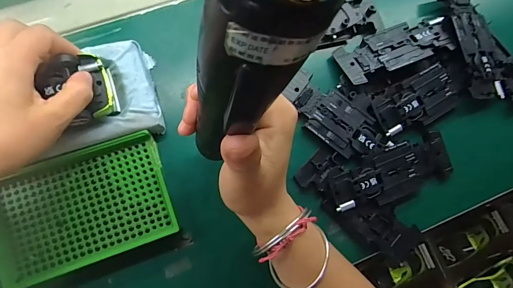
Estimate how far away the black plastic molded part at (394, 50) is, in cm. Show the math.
Edges: (334, 60), (444, 17)
Physical span ≈ 11.7 cm
Span in the image = √((444 - 334)² + (60 - 17)²) = 118 px
Focal length ≈ 330 px
Depth = focal length × physical span / span in the image = 330 × 11.7 / 118 = 32.7 cm
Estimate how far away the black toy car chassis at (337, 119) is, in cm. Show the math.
Edges: (298, 71), (391, 145)
Physical span ≈ 11.4 cm
Span in the image = √((391 - 298)² + (145 - 71)²) = 119 px
Depth = focal length × physical span / span in the image = 330 × 11.4 / 119 = 31.6 cm
